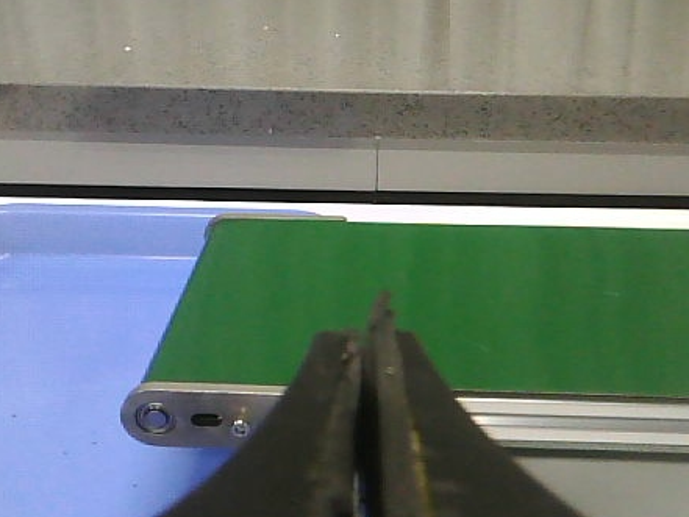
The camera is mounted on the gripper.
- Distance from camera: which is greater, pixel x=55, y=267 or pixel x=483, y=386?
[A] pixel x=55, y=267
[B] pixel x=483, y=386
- [A] pixel x=55, y=267
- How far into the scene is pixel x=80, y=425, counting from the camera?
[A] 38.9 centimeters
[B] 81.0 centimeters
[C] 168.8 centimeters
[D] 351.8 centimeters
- [A] 38.9 centimeters
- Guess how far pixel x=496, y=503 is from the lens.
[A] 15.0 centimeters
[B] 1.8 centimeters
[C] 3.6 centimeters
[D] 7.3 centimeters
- [D] 7.3 centimeters
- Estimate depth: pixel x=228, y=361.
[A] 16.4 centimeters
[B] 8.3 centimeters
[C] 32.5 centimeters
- [C] 32.5 centimeters
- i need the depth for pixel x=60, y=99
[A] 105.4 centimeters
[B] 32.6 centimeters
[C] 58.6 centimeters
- [C] 58.6 centimeters
